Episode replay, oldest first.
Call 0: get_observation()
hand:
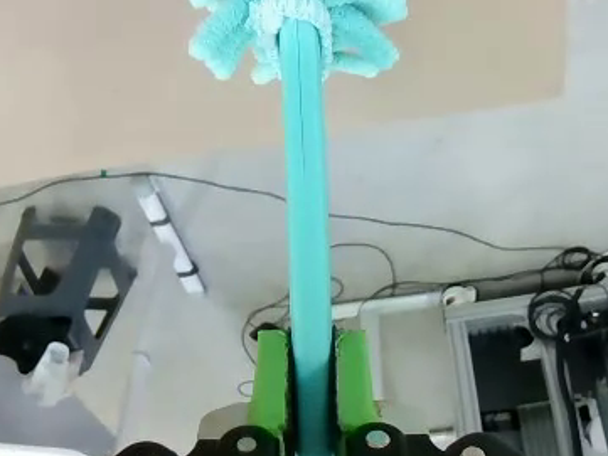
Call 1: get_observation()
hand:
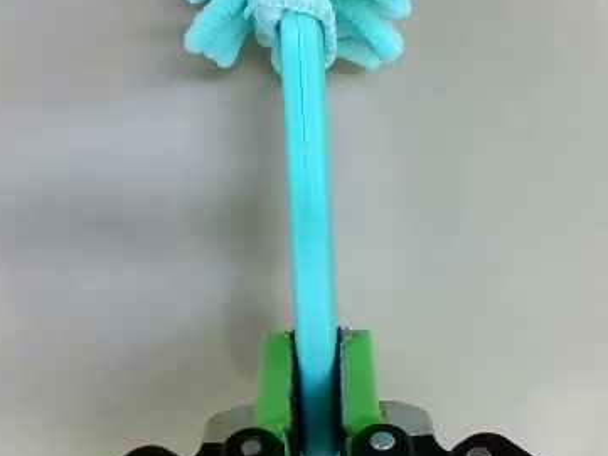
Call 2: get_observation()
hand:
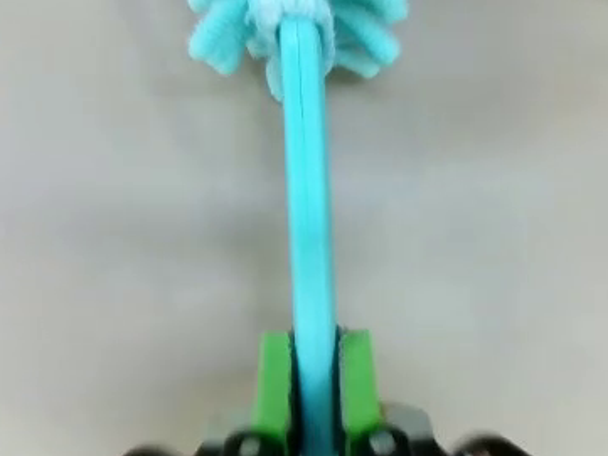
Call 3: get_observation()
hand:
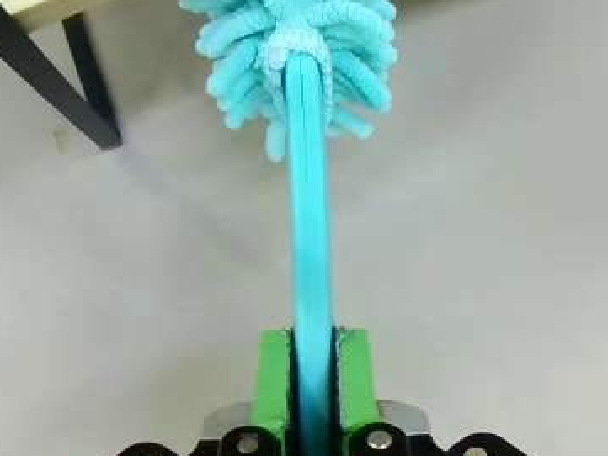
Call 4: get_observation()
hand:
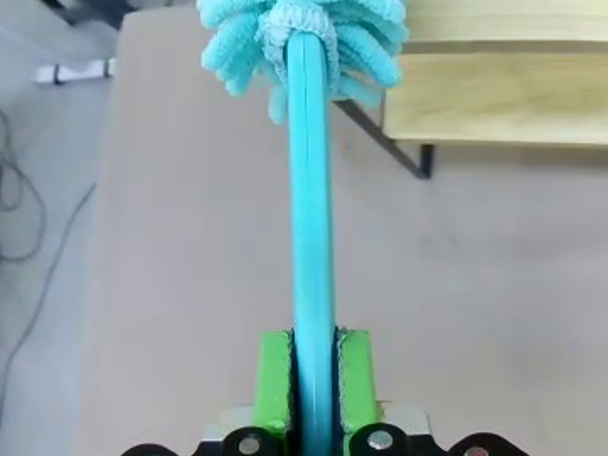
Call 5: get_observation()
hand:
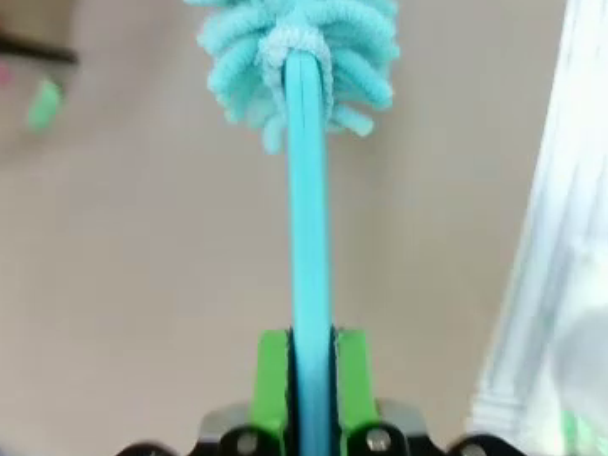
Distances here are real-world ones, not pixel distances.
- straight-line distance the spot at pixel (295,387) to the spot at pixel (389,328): 0.37m
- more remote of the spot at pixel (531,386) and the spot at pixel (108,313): the spot at pixel (531,386)
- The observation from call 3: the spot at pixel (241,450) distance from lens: 0.11m
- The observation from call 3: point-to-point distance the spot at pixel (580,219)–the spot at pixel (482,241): 0.06m
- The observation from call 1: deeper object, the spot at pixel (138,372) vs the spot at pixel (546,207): the spot at pixel (546,207)
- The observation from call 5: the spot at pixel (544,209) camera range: 0.59m
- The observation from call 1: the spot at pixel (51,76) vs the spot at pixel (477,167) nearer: the spot at pixel (51,76)
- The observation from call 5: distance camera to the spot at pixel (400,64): 0.46m
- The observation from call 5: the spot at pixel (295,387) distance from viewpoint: 0.14m
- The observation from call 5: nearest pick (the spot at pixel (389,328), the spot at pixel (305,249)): the spot at pixel (305,249)
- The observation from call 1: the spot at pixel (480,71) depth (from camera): 0.23m
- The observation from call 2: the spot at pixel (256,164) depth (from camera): 0.22m
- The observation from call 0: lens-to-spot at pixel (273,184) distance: 1.70m
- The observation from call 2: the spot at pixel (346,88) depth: 0.22m
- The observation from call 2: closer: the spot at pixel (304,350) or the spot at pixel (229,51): the spot at pixel (304,350)
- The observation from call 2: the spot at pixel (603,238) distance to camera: 0.22m
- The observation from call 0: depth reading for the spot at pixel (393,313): 1.99m
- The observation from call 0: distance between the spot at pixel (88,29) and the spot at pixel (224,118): 0.14m
